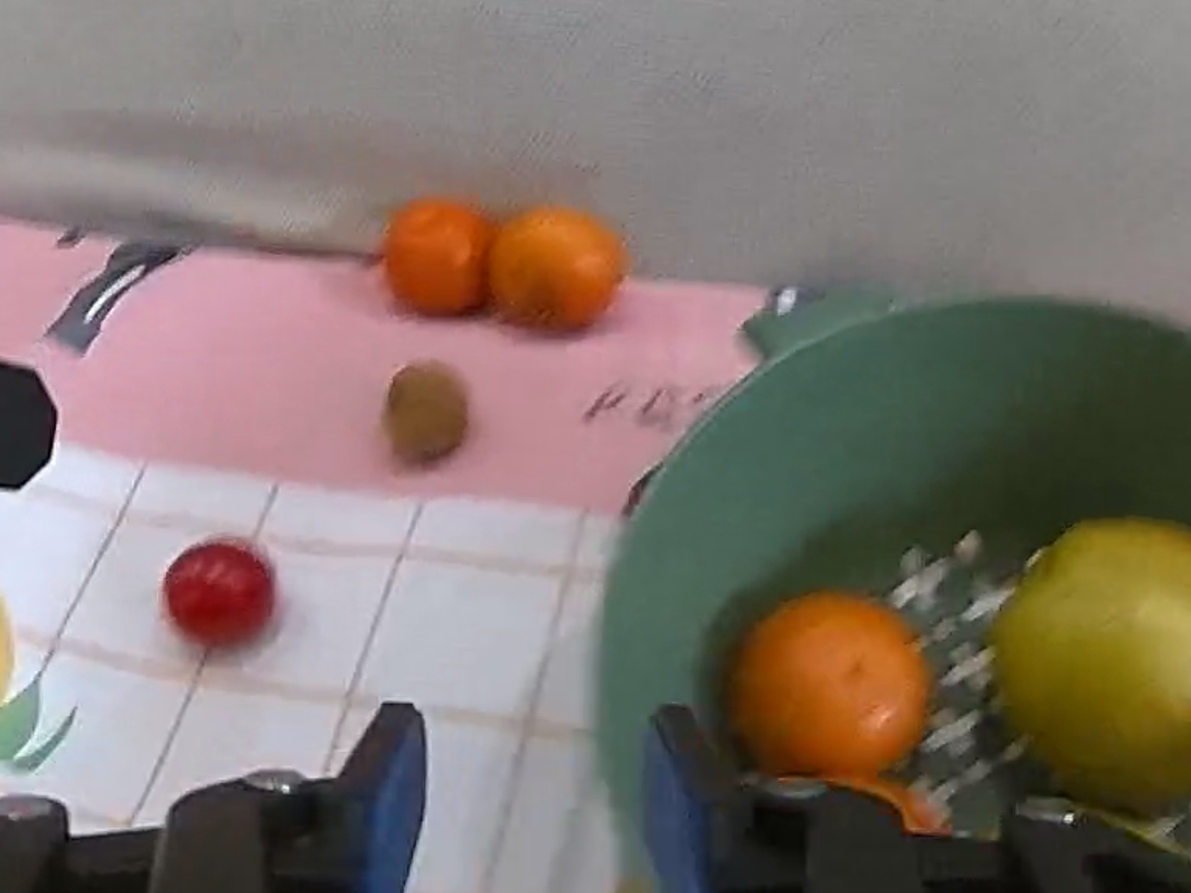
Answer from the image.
The small red fruit seen at [222, 592] is roughly 3.0 cm across.
Judging by eye, the green bowl seen at [885, 430] is 27.4 cm from the camera.
Weighing the small red fruit seen at [222, 592] against the small orange seen at [834, 684] for camera distance, the nearer is the small orange.
